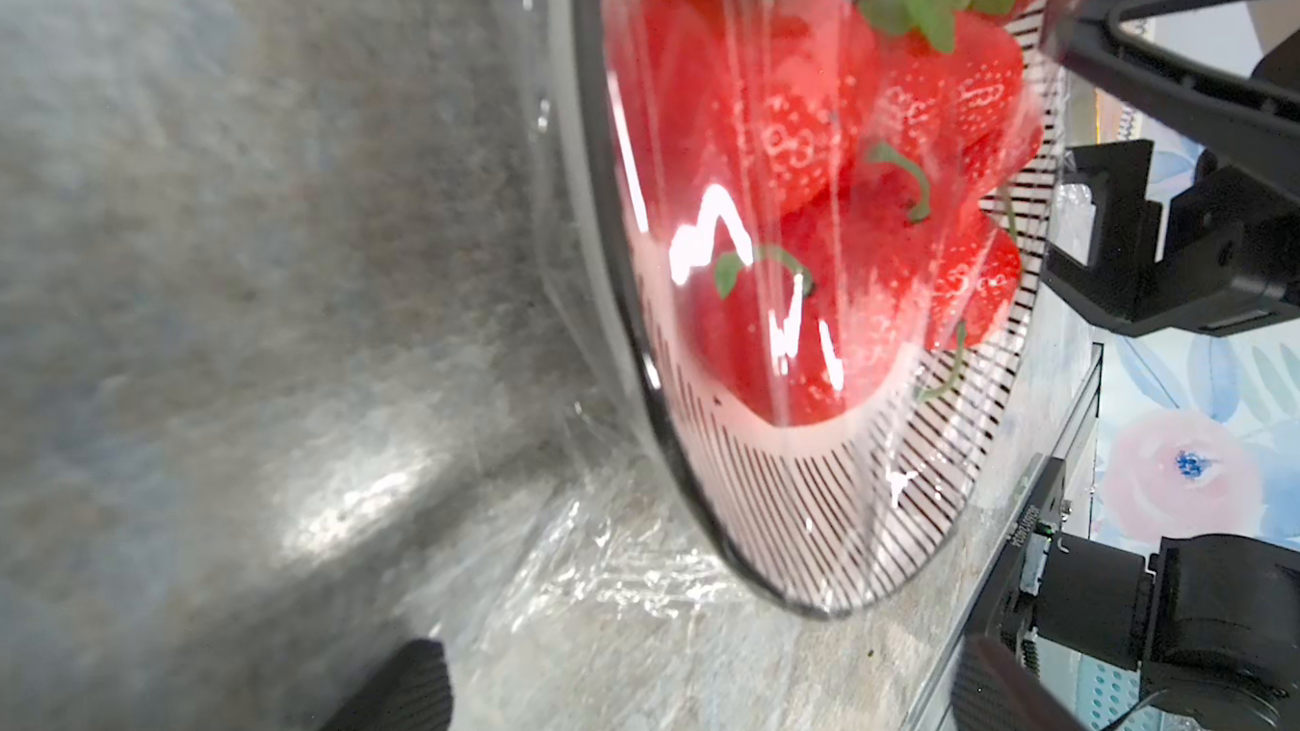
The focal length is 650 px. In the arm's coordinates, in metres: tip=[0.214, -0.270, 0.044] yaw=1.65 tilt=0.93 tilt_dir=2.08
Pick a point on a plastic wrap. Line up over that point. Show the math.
Plastic wrap: pixel (624, 567)
Going straight down, the gripper lands at: (569, 585)
Offset right in the picture ≈ 0.014 m
Offset up in the picture ≈ -0.003 m
Picture right, in the arm's axes = (cos(yaw), sin(yaw)) = (cos(1.65), sin(1.65)) = (-0.079, 0.997)
Picture up, in the arm's axes = (-sin(yaw), cos(yaw)) = (-0.997, -0.079)
Move = offset right · picture right + offset up · picture up = 0.014 · (-0.079, 0.997) + (-0.003) · (-0.997, -0.079) = (0.002, 0.014) m
New position = tip + move = (0.214, -0.270) + (0.002, 0.014) = (0.216, -0.256) m
Length of the move = √(0.002² + 0.014²) = 0.014 m
Already lined up (within 0.02 m)? 0.014 < 0.02, so yes
